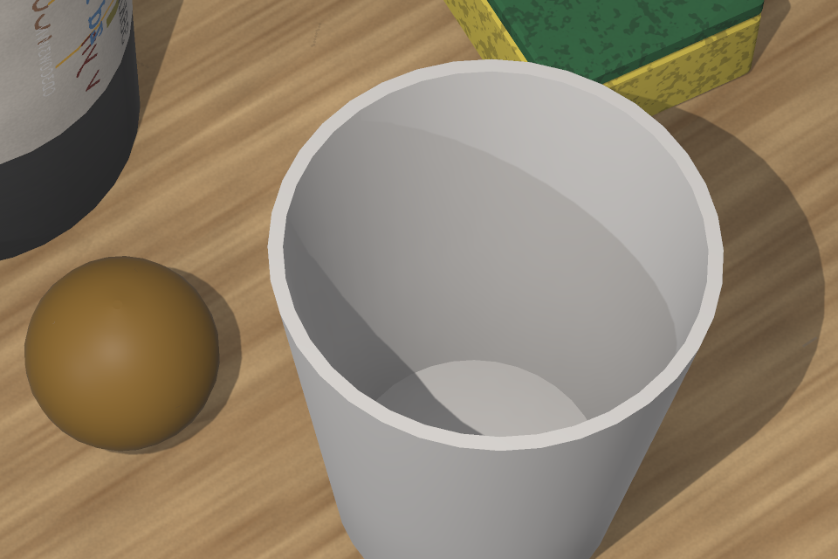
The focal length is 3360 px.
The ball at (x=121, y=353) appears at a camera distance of 72 centimeters.
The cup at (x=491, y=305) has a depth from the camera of 74 centimeters.
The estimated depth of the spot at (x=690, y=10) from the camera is 78 centimeters.
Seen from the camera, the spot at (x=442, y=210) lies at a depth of 72 centimeters.
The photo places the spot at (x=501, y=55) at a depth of 79 centimeters.
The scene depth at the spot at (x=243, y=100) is 80 centimeters.
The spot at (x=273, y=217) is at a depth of 66 centimeters.
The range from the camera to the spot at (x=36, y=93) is 72 centimeters.
